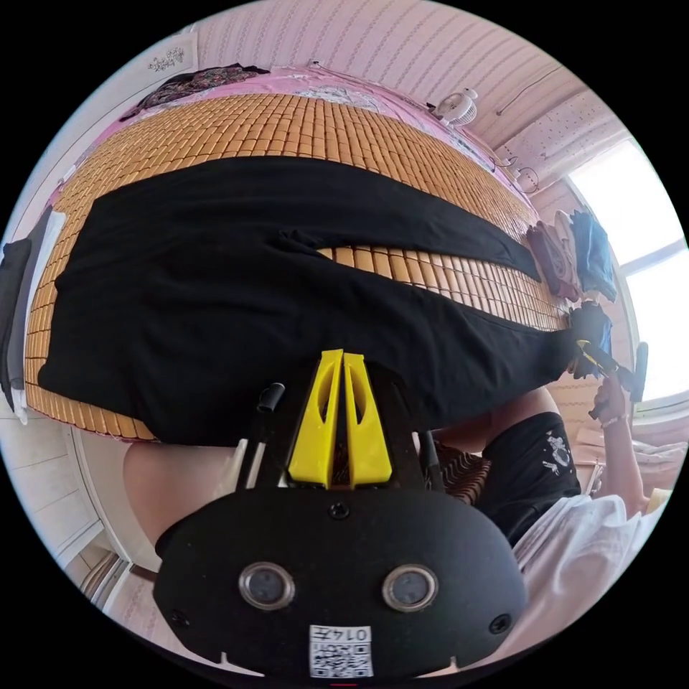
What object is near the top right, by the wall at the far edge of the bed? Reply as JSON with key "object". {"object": "fan"}
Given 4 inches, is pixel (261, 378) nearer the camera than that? No
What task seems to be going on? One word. Folding
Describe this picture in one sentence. A fisheye view from a gripper with yellow jaws shows black pants laid out on a bamboo mat on a bed, with piles of folded clothes, a small fan and a bright window around it.
